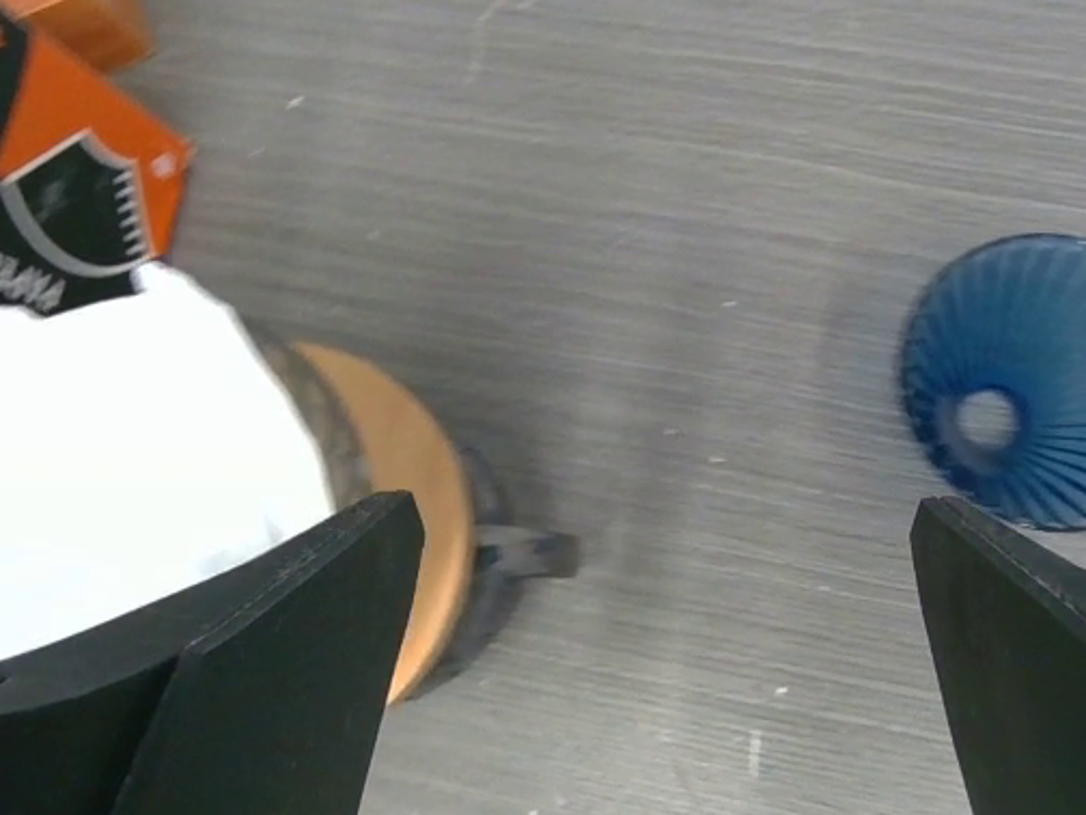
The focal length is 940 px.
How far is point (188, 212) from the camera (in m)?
0.405
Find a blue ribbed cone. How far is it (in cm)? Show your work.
Location: (1048, 326)
Edge pixels: (1054, 236), (1054, 529)
Size in pixels = 529 - 236 = 293 px
Physical size ~ 9.3 cm
Distance = focal length * physical size / size in pixels = 940 * 9.3 / 293 = 29.8 cm
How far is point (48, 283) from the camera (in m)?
0.343
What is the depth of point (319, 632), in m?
0.110
